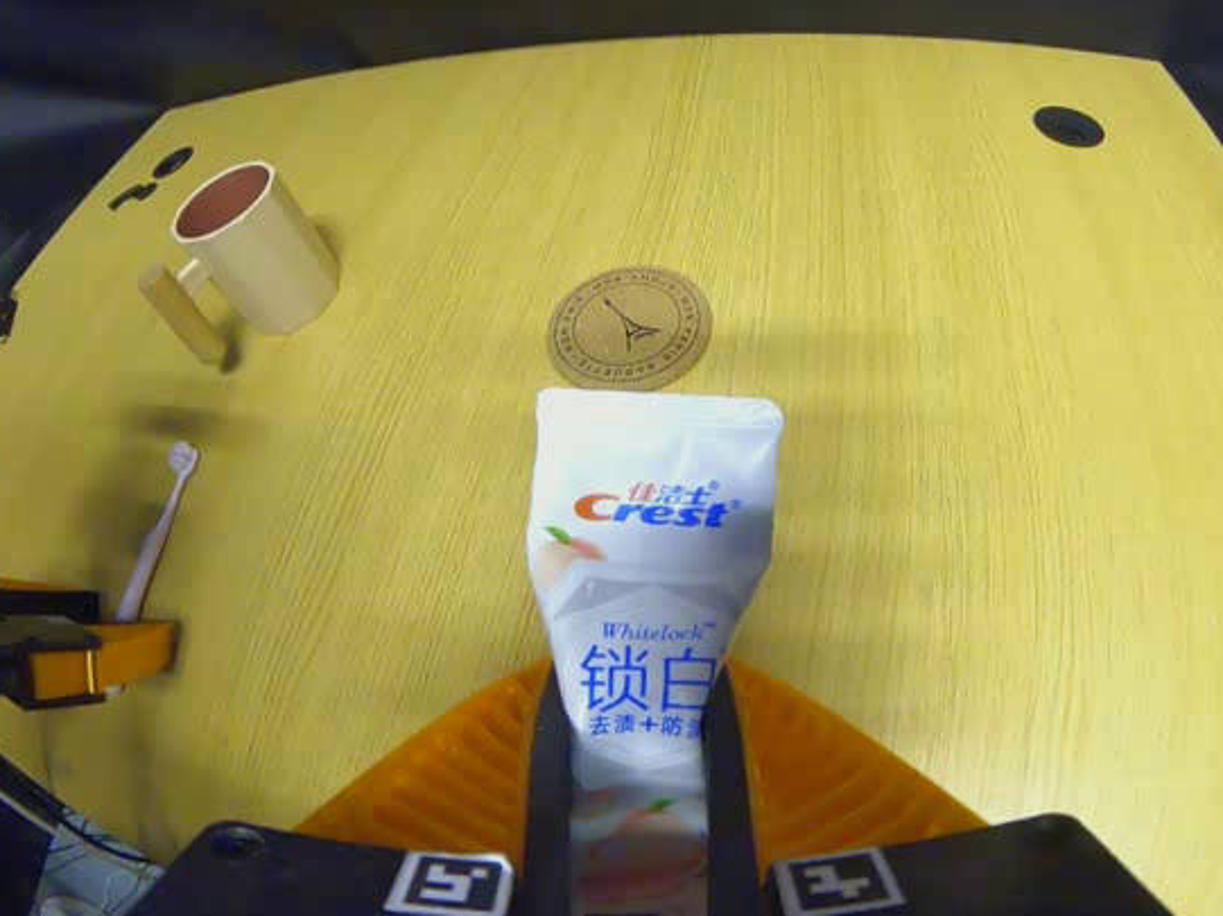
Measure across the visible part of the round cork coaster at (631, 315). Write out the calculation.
True size: about 8.9 cm
Edges: (550, 327), (708, 327)
Apparent size = 708 - 550 = 158 px
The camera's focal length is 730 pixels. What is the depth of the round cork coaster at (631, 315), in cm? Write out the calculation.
Distance = focal length * true size / apparent size = 730 * 8.9 / 158 = 41.1 cm
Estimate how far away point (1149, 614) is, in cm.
24.6
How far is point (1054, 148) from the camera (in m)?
0.449
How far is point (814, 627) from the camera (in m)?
0.279
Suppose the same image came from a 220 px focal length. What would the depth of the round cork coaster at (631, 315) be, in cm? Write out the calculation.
Distance = focal length * true size / apparent size = 220 * 8.9 / 158 = 12.4 cm
